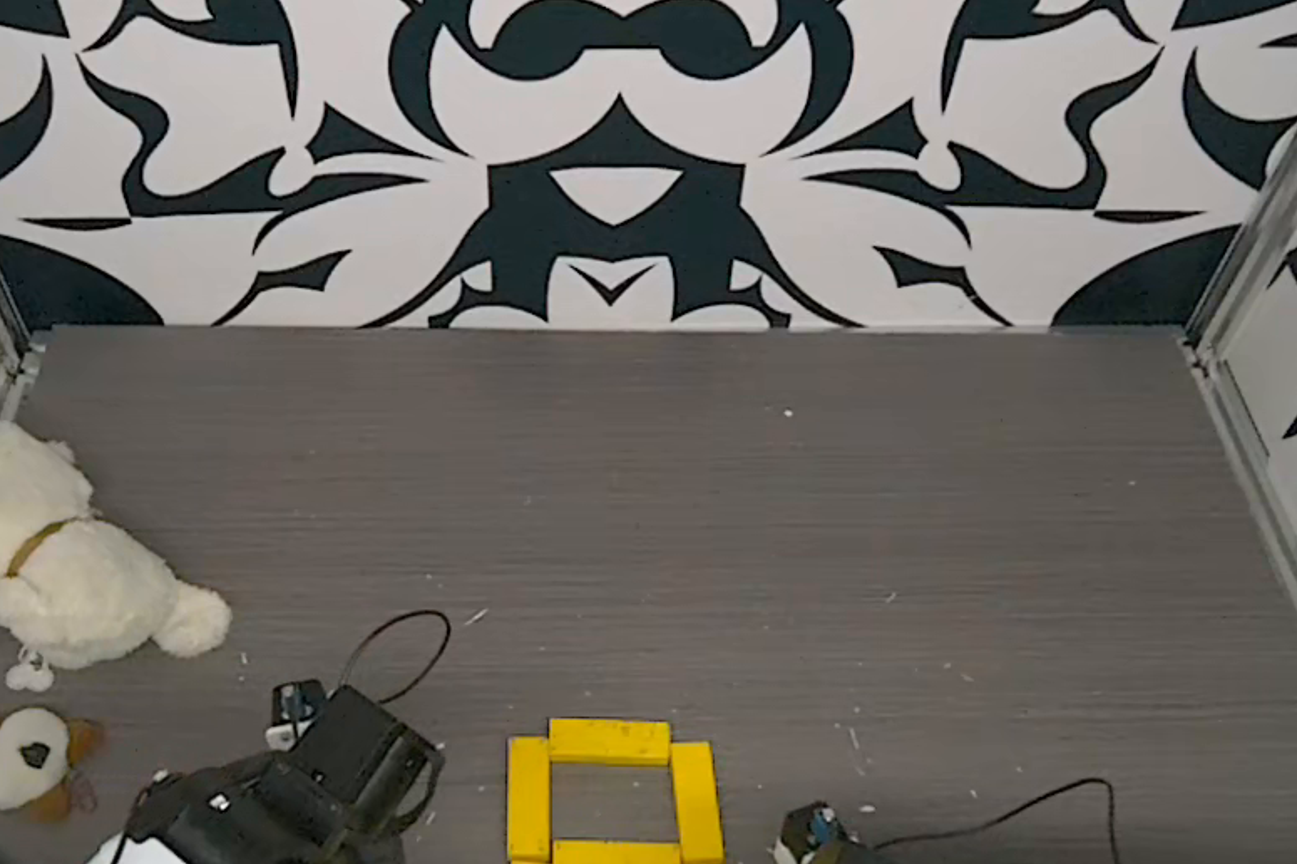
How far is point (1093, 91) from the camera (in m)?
1.081
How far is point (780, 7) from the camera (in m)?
1.012
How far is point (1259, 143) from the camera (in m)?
1.113
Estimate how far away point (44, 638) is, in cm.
93.2
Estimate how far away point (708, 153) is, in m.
1.123
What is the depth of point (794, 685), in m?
1.002
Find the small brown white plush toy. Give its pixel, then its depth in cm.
(24, 761), 91.9 cm
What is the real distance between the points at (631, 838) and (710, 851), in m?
0.063
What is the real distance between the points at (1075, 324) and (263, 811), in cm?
98.3
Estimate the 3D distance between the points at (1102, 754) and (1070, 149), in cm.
52.6
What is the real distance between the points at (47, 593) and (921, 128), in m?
0.812
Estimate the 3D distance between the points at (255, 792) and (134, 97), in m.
0.662
